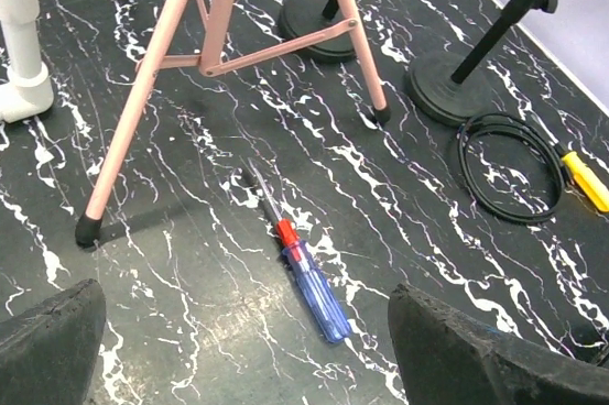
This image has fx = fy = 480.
The screwdriver located at x=307, y=274 lies roughly 0.287m from the fingertips.
Measured sideways from the fingers, the position of the tripod leg located at x=136, y=101 is 0.084m left.
